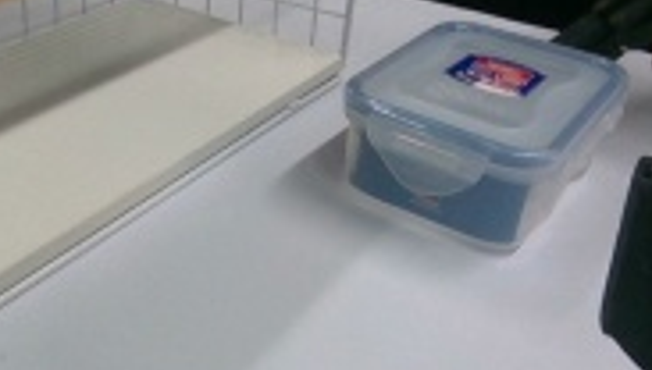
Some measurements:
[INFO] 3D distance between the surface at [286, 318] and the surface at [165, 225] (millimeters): 71
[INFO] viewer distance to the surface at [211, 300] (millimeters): 283
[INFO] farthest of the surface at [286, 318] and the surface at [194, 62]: surface at [194, 62]
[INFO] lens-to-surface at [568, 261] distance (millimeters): 337
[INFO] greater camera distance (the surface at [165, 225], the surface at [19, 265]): surface at [165, 225]
